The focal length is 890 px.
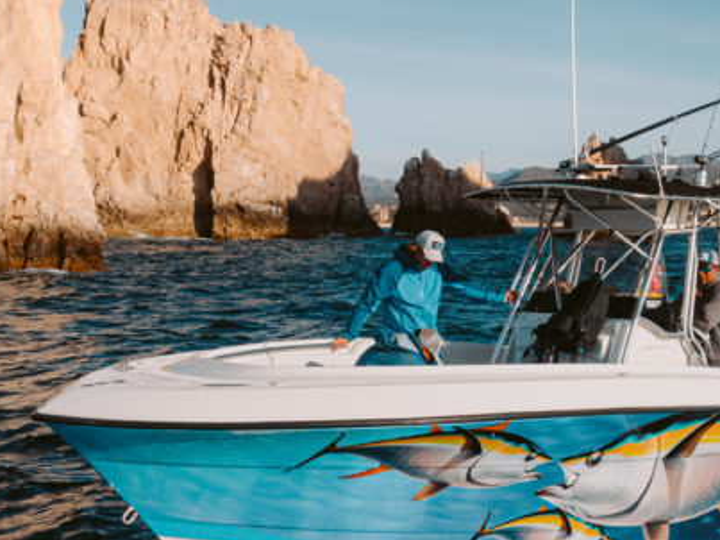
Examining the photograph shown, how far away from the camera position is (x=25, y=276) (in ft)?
92.3

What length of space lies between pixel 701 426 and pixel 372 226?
75066 millimetres

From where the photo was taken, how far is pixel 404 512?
5.25 m

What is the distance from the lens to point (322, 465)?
512 centimetres

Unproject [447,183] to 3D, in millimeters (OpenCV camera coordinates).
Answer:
(8002, -7641, 79079)

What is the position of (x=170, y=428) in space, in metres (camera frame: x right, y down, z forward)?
(-0.98, 0.86, 5.10)

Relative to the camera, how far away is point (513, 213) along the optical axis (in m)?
7.02

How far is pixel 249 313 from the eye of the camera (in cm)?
1881

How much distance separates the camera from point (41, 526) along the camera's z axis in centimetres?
701

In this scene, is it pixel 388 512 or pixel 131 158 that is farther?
pixel 131 158

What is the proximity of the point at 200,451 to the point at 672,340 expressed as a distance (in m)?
3.32

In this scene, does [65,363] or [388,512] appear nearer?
[388,512]

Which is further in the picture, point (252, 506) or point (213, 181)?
point (213, 181)

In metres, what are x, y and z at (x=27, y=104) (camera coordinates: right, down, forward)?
(-11.33, -5.80, 34.14)

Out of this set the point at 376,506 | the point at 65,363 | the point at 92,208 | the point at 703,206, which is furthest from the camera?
the point at 92,208

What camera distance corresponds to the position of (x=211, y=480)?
5.24 metres

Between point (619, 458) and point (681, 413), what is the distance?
476mm

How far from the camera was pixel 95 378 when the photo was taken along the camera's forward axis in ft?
19.5

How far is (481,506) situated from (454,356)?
221 cm

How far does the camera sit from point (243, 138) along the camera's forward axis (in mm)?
73044

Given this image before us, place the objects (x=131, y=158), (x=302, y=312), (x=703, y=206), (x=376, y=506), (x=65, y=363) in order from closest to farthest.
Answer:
(x=376, y=506) < (x=703, y=206) < (x=65, y=363) < (x=302, y=312) < (x=131, y=158)

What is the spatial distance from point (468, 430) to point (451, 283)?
2.39 m

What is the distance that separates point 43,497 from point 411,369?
372 centimetres
